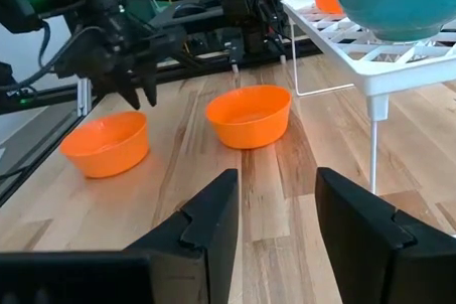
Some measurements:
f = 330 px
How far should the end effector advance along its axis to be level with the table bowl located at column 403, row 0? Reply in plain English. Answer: Along the gripper's pointing direction, the table bowl located at column 403, row 0 lies ahead of the fingertips by 125 mm.
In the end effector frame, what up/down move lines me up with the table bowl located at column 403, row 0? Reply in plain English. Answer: In the tool frame, the up-or-down offset from the tool line to the table bowl located at column 403, row 0 is 58 mm up.
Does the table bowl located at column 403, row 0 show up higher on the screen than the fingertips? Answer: Yes.
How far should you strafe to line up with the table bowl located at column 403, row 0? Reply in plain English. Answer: Relative to the jaws, the side-to-side position of the table bowl located at column 403, row 0 is 87 mm right.
